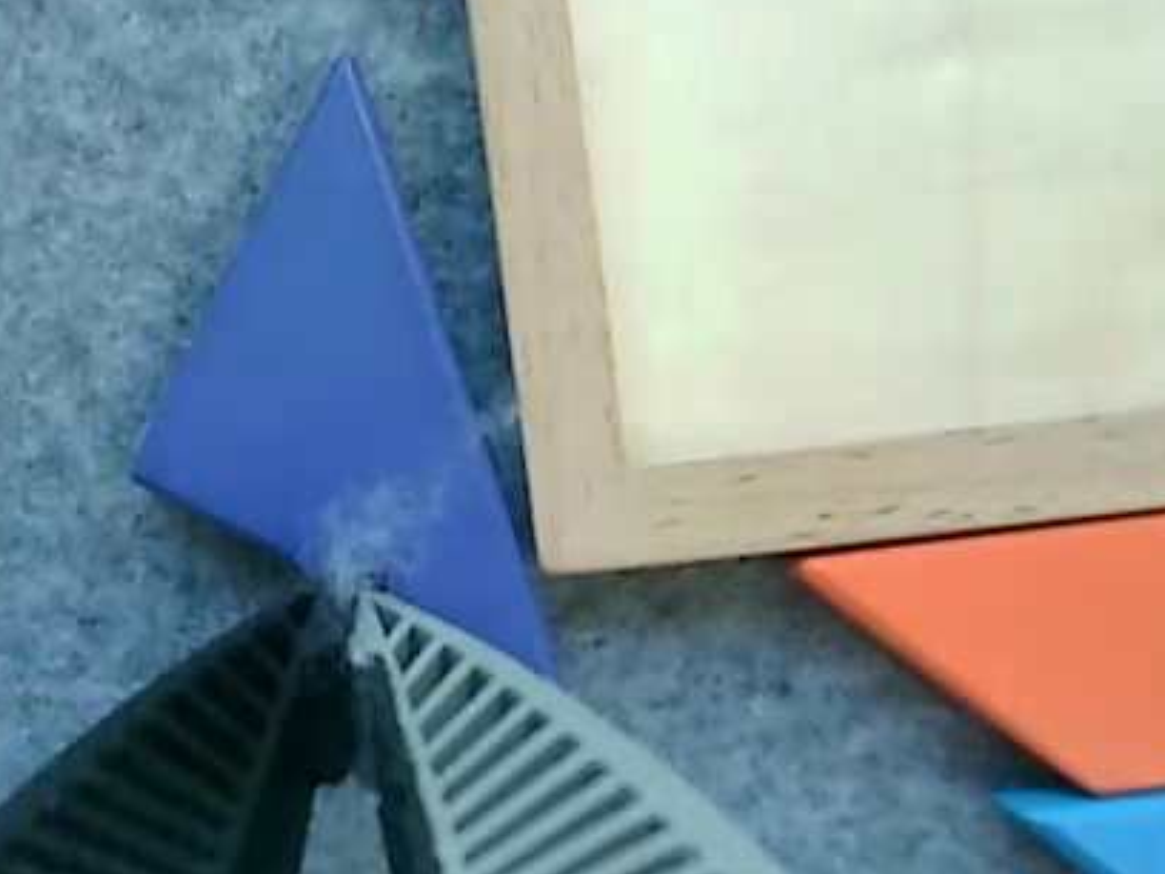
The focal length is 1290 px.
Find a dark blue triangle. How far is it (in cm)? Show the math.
Pixel: (332, 407)
Edge pixels: (135, 469), (454, 360)
Size in pixels = √((454 - 135)² + (469 - 360)²) = 337 px
Physical size ≈ 3.2 cm
Depth = focal length · physical size / size in pixels = 1290 · 3.2 / 337 = 12.2 cm
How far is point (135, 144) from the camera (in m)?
0.133
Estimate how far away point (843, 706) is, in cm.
12.5
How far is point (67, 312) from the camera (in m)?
0.133
